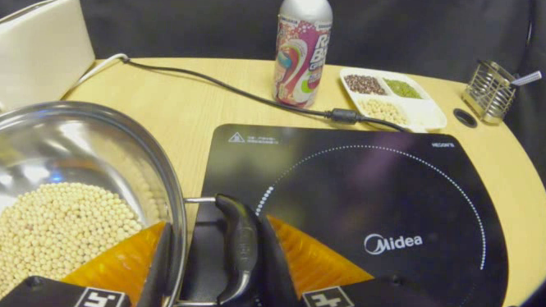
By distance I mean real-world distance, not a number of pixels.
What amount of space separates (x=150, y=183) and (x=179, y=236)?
0.205ft

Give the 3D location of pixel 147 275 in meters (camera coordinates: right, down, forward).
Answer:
(-0.046, 0.058, 0.088)

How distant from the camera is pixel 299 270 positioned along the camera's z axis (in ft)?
0.333

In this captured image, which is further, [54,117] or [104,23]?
[104,23]

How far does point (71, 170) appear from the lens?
187 mm

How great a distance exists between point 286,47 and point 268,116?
0.101 m

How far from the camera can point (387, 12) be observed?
49.4cm

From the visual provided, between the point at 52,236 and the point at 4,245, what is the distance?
57 mm

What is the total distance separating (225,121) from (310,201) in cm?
17.3

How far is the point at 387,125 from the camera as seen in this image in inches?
12.56

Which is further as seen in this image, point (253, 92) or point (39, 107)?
point (253, 92)

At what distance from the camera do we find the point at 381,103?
1.194ft

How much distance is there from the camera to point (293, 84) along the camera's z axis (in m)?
0.332

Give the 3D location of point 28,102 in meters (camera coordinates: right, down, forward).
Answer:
(-0.319, -0.069, 0.231)

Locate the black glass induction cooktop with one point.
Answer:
(383,209)

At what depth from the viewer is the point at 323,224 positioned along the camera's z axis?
180mm

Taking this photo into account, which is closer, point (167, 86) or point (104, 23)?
point (167, 86)

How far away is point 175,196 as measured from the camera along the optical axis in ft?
0.467
